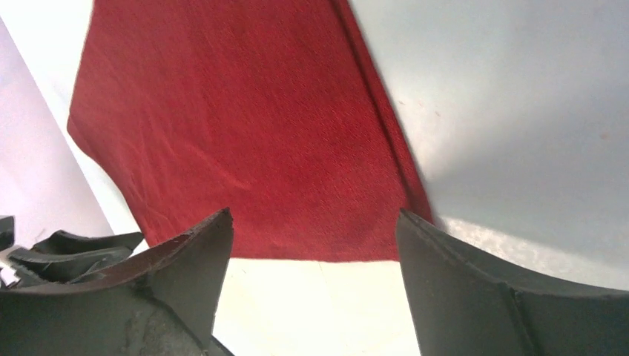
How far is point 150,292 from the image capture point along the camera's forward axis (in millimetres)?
74

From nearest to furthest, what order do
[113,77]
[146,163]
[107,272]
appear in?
[107,272] → [113,77] → [146,163]

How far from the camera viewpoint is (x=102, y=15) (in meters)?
0.28

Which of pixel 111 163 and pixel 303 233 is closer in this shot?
pixel 303 233

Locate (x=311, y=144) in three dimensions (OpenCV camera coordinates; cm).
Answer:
(-0.3, -1.9, 17.9)

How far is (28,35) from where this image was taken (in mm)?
469

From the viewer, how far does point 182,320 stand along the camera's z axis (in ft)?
0.30

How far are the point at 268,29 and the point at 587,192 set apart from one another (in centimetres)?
15.1

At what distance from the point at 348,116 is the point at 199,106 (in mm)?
135

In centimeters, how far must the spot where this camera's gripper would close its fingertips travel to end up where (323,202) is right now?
4.3

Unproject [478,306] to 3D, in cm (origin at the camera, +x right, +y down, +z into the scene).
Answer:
(3.7, 3.0, 7.3)

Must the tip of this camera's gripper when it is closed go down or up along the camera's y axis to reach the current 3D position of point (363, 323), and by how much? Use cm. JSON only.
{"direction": "down", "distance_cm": 8.7}

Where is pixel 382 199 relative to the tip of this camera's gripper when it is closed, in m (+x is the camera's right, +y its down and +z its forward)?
(0.034, -0.006, 0.012)

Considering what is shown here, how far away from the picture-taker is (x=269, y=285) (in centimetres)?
30.2

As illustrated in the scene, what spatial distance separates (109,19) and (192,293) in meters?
0.28

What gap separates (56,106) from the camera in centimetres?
56.6

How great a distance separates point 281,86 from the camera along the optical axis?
0.17m

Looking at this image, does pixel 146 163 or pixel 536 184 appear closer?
pixel 536 184

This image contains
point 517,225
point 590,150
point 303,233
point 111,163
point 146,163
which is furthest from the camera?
point 111,163

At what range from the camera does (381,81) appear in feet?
0.45

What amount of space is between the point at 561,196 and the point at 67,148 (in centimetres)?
87.9

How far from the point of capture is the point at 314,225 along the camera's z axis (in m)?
0.21

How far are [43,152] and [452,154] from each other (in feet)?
2.76

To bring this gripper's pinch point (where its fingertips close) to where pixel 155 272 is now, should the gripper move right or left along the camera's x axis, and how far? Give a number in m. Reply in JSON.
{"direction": "left", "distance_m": 0.038}

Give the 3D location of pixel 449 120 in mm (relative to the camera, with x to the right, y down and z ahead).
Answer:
(52, -23, 125)

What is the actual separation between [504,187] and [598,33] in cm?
5.6

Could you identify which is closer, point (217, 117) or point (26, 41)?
point (217, 117)
